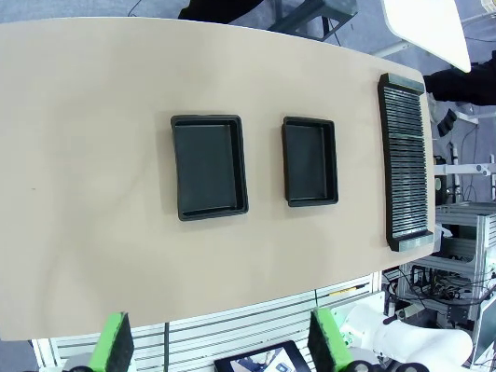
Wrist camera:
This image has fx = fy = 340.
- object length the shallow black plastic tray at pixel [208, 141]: 18.9 centimeters
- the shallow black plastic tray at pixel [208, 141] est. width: 12.6 centimeters
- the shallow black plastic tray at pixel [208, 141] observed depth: 63.2 centimeters
